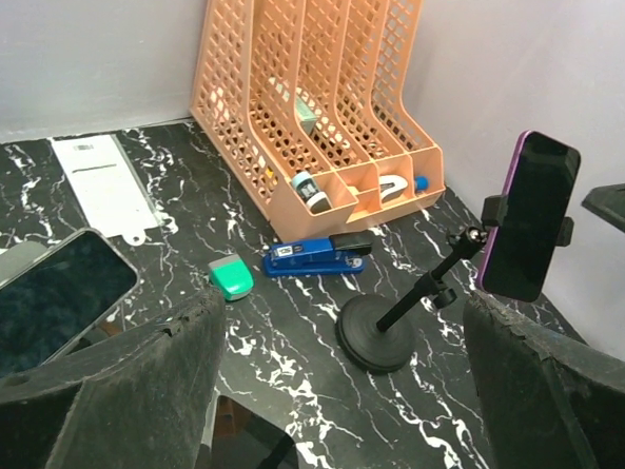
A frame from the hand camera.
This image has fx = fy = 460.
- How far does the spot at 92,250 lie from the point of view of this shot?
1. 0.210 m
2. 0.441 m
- 2.
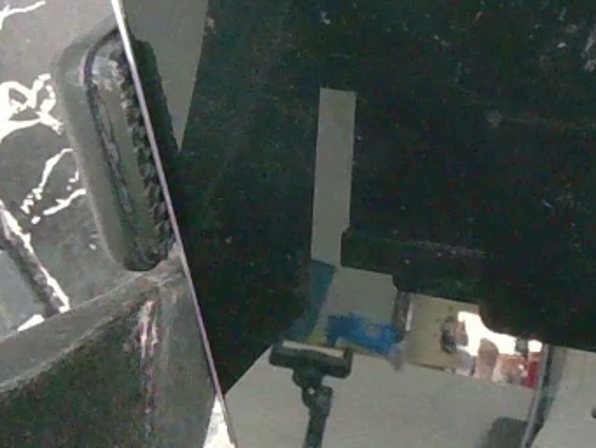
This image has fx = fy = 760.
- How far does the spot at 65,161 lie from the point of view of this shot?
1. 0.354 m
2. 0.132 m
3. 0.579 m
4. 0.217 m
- 1.
